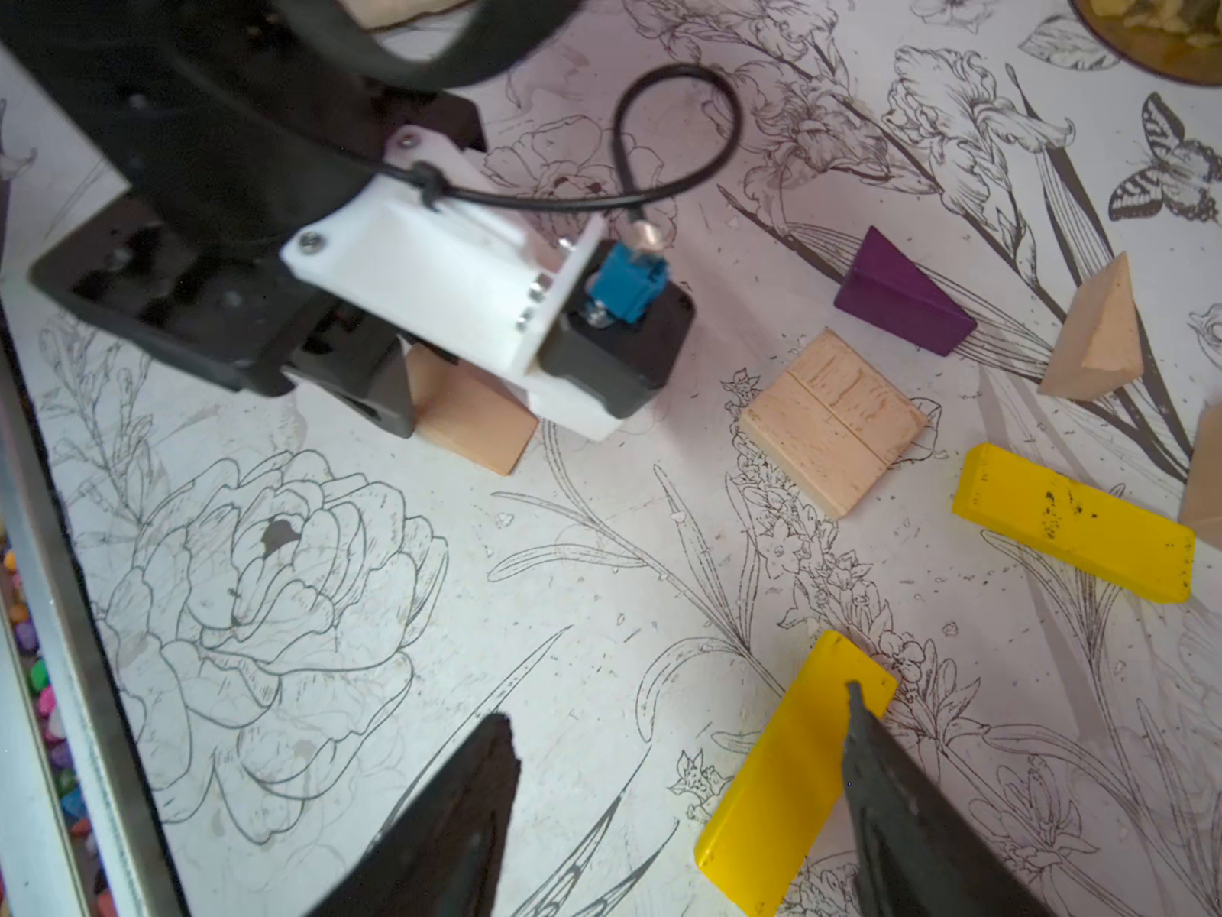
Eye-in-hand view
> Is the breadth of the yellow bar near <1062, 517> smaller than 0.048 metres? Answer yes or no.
yes
